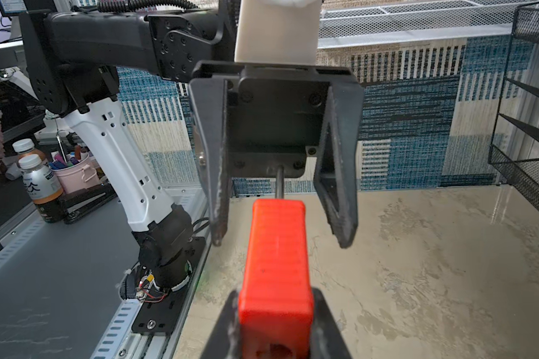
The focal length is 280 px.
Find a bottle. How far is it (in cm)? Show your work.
Pixel: (42, 184)
Endpoints: (27, 155), (59, 220)
Apparent span = √((59 - 27)² + (220 - 155)²) = 72 px
Physical span ≈ 16.9 cm
Depth = focal length × physical span / apparent span = 280 × 16.9 / 72 = 65.7 cm
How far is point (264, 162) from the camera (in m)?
0.186
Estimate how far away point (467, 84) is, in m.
0.653
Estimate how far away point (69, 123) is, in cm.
39.0
